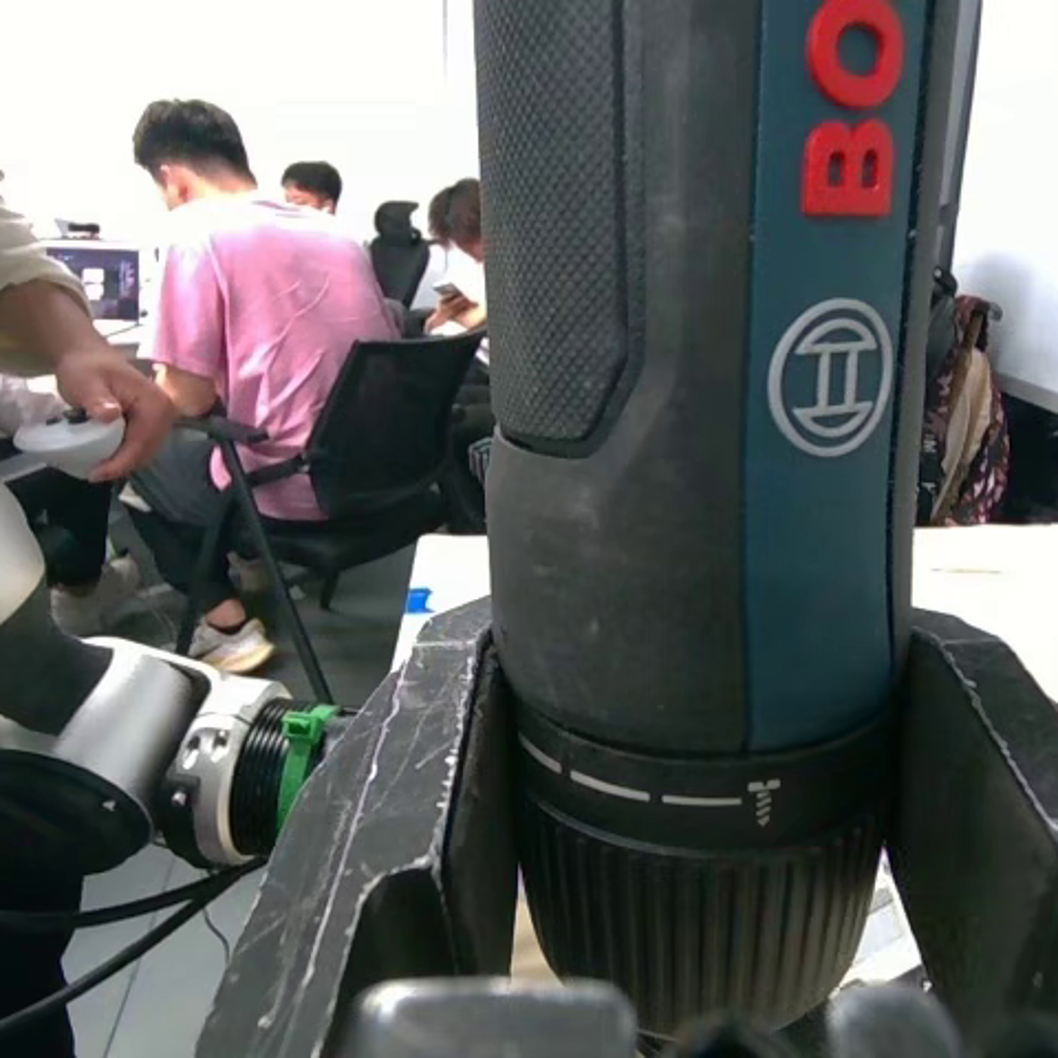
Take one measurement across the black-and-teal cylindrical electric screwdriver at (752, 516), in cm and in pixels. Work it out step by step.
True size ≈ 3.5 cm
Opposite edges: (490, 516), (911, 516)
Size in the image = 911 − 490 = 421 px
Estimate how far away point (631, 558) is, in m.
0.065
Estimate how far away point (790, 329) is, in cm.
6.1
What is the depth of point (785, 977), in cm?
8.1
